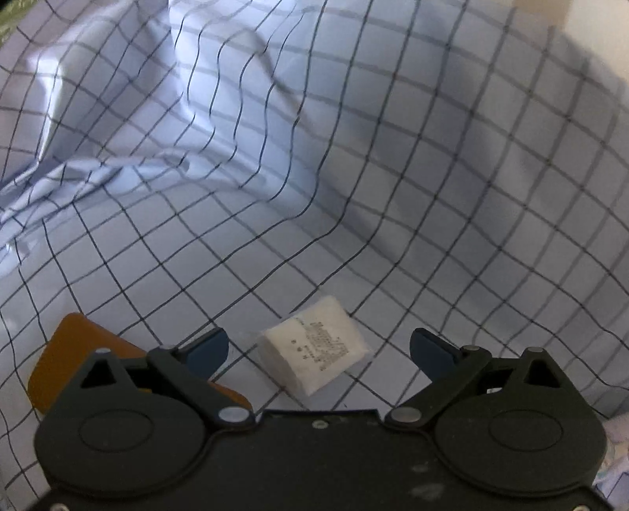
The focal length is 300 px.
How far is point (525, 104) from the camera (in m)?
0.149
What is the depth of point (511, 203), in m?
0.185
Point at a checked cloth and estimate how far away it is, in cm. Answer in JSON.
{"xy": [354, 157], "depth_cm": 23.4}
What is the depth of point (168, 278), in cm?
19.9
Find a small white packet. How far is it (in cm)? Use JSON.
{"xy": [314, 344], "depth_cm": 17.2}
